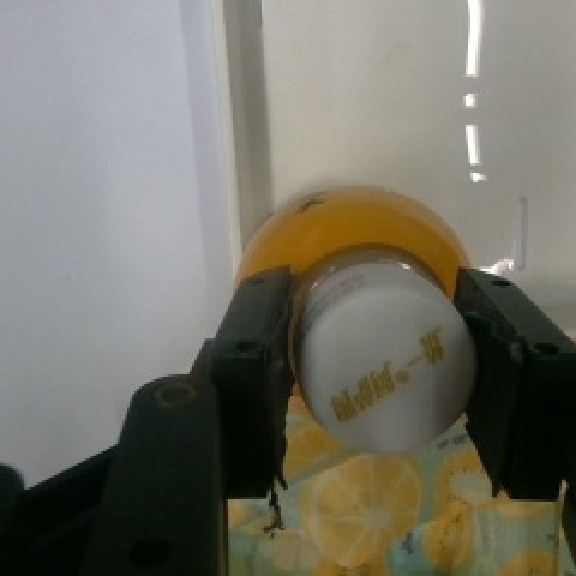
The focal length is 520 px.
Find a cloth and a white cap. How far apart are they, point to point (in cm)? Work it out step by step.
Cloth: pixel (387, 514), depth ≈ 18.6 cm
White cap: pixel (387, 370), depth ≈ 8.9 cm
Gap in the image plane ≈ 6.8 cm
Depth gap = 18.6 - 8.9 = 9.7 cm
Straight-line distance = sqrt(gap in the image plane^2 + depth gap^2) = sqrt(6.8^2 + 9.7^2) = 11.8 cm
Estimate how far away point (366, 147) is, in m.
0.23
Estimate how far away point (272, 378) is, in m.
0.08
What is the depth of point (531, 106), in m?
0.24
